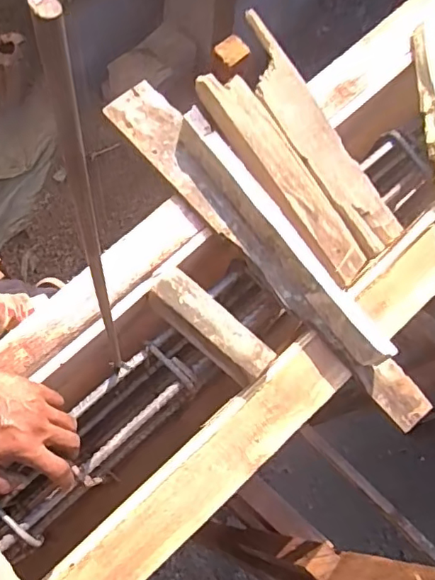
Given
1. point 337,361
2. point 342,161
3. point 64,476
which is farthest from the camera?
point 342,161

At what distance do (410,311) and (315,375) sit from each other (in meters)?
0.13

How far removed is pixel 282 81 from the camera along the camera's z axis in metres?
0.67

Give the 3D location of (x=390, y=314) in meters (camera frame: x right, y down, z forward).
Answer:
(0.186, 0.031, 0.628)

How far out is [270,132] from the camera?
2.090 feet

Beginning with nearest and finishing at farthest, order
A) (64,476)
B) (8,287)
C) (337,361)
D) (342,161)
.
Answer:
1. (64,476)
2. (337,361)
3. (342,161)
4. (8,287)

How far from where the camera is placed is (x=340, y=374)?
1.945ft

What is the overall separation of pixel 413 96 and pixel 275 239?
292 millimetres

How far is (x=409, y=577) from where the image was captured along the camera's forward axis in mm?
488

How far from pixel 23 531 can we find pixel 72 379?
0.17 metres

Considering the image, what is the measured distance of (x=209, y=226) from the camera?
2.040 feet

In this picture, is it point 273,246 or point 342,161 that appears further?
point 342,161

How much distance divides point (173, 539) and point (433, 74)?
24.63 inches

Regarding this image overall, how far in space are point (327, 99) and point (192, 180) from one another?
0.21m

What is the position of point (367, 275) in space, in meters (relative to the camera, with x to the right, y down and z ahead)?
(0.165, -0.013, 0.648)

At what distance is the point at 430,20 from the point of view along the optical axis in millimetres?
742

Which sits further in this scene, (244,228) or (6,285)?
(6,285)

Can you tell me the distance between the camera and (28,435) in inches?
19.08

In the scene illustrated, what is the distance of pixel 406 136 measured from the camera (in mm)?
749

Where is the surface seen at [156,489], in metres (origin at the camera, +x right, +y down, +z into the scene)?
(-0.063, 0.204, 0.514)

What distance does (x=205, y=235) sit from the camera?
2.045 ft

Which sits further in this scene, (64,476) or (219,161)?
(219,161)

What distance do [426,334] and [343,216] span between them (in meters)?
0.73
